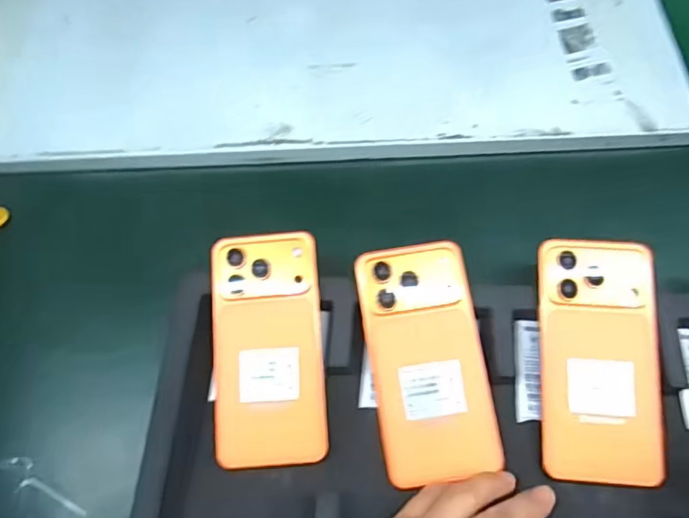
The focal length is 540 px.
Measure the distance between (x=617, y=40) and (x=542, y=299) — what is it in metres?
0.289

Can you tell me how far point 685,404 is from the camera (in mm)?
383

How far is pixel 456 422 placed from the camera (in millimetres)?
370

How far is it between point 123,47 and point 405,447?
46.3cm

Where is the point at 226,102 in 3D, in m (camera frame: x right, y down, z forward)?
(-0.108, -0.143, 0.494)

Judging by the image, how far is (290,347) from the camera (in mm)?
386

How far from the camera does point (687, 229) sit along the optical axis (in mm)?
453

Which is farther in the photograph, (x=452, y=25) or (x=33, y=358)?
(x=452, y=25)

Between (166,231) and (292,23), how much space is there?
0.239 m

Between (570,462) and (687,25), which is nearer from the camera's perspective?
(570,462)

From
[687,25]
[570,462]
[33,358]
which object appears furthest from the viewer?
[687,25]

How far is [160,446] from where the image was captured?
36.8 centimetres

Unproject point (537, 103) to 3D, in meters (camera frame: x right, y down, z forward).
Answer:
(0.172, -0.139, 0.487)

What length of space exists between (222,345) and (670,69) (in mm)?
458

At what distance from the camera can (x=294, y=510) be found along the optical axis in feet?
1.230

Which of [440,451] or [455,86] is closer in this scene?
[440,451]

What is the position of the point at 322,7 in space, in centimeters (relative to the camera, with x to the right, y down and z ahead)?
(-2.2, -25.1, 54.2)

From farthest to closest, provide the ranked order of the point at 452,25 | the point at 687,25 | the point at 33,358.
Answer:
the point at 687,25 → the point at 452,25 → the point at 33,358

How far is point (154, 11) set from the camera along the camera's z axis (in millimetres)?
559

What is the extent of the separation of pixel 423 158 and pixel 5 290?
0.382 meters

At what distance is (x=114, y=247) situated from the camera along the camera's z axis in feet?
1.621

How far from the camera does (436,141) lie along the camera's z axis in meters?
0.471

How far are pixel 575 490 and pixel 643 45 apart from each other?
40.0cm
